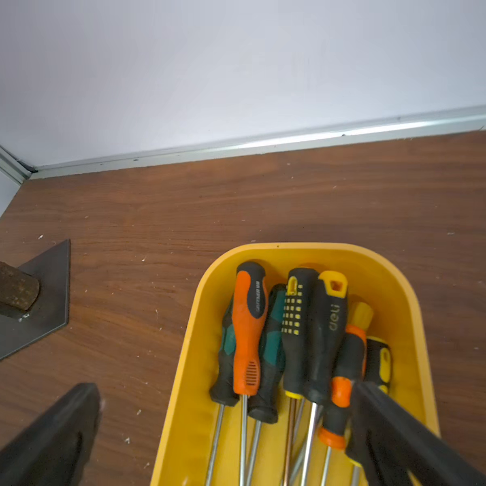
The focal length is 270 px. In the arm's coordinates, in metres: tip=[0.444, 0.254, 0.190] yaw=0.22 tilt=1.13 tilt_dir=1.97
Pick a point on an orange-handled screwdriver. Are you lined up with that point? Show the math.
Orange-handled screwdriver: at (250, 296)
Where the gripper would land if lowered straight down: (290, 436)
Offset right in the picture ≈ -0.012 m
Offset up in the picture ≈ 0.090 m
Picture right, in the arm's axes = (cos(yaw), sin(yaw)) = (cos(0.22), sin(0.22)) = (0.976, 0.218)
Picture up, in the arm's axes = (-sin(yaw), cos(yaw)) = (-0.218, 0.976)
Move = offset right × picture right + offset up × picture up = -0.012 × (0.976, 0.218) + 0.090 × (-0.218, 0.976) = (-0.031, 0.085) m
Goal = tip + move = (0.444, 0.254) + (-0.031, 0.085) = (0.413, 0.339) m
Length of the move = √((-0.031)² + 0.085²) = 0.090 m
Lined up (within 0.02 m)? 0.090 ≥ 0.02, so no
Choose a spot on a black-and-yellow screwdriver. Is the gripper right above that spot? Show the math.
Black-and-yellow screwdriver: at (301, 277)
Where the gripper would land if lowered straight down: (290, 436)
Offset right in the picture ≈ 0.032 m
Offset up in the picture ≈ 0.097 m
Picture right, in the arm's axes = (cos(yaw), sin(yaw)) = (cos(0.22), sin(0.22)) = (0.976, 0.218)
Picture up, in the arm's axes = (-sin(yaw), cos(yaw)) = (-0.218, 0.976)
Move = offset right × picture right + offset up × picture up = 0.032 × (0.976, 0.218) + 0.097 × (-0.218, 0.976) = (0.010, 0.102) m
Goal = tip + move = (0.444, 0.254) + (0.010, 0.102) = (0.454, 0.356) m
Length of the move = √(0.010² + 0.102²) = 0.102 m
Lined up (within 0.02 m)? 0.102 ≥ 0.02, so no
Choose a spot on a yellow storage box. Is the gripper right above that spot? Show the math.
Yellow storage box: at (380, 286)
Where the gripper would land if lowered straight down: (290, 436)
Offset right in the picture ≈ 0.089 m
Offset up in the picture ≈ 0.090 m
Picture right, in the arm's axes = (cos(yaw), sin(yaw)) = (cos(0.22), sin(0.22)) = (0.976, 0.218)
Picture up, in the arm's axes = (-sin(yaw), cos(yaw)) = (-0.218, 0.976)
Move = offset right × picture right + offset up × picture up = 0.089 × (0.976, 0.218) + 0.090 × (-0.218, 0.976) = (0.067, 0.107) m
Goal = tip + move = (0.444, 0.254) + (0.067, 0.107) = (0.511, 0.361) m
Length of the move = √(0.067² + 0.107²) = 0.126 m
Lined up (within 0.02 m)? 0.126 ≥ 0.02, so no
